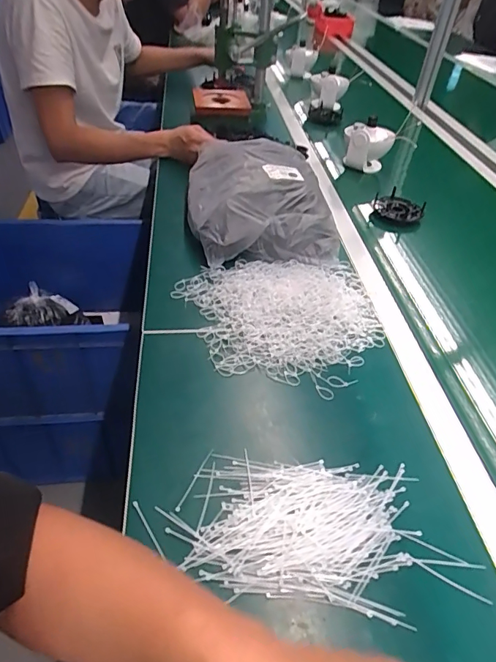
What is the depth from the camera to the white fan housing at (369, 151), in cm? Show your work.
Opposite edges: (345, 137), (395, 137)
Physical span across the line of sight ≈ 12.1 cm
Span in the image = 395 - 345 = 50 px
Focal length ≈ 450 px
Distance = focal length × physical span / span in the image = 450 × 12.1 / 50 = 108.9 cm
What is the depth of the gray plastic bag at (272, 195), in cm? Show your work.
Opposite edges: (187, 218), (333, 218)
Physical span across the line of sight ≈ 27.6 cm
Span in the image = 333 - 187 = 146 px
Distance = focal length × physical span / span in the image = 450 × 27.6 / 146 = 85.1 cm
